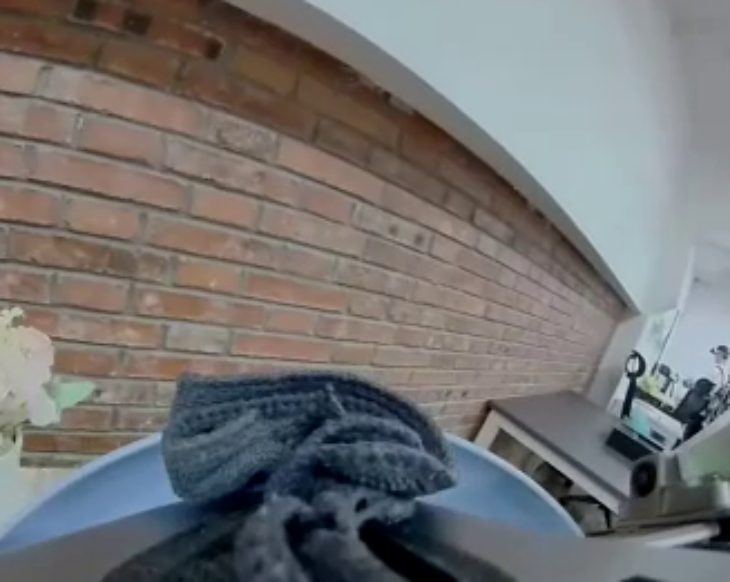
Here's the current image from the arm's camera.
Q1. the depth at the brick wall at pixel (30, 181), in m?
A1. 0.325

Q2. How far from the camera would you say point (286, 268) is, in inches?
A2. 24.6

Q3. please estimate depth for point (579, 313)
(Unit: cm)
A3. 175.5

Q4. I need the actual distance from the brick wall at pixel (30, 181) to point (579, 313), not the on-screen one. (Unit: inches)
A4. 86.1

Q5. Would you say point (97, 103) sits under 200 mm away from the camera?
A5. No.

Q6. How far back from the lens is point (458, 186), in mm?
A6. 853

